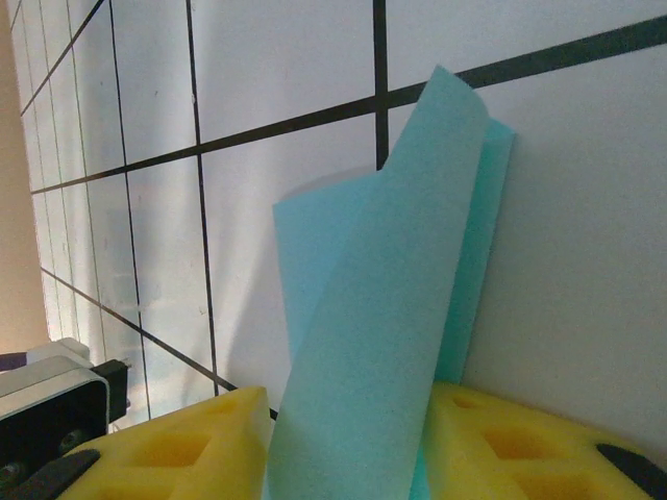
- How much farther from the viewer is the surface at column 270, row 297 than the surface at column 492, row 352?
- 59 mm.
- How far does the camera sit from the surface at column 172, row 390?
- 227 mm.
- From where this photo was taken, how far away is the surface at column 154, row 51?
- 193 mm.
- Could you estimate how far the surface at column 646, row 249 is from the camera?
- 63 mm.
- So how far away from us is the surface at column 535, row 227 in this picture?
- 75 mm.
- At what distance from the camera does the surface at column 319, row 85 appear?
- 113 mm.
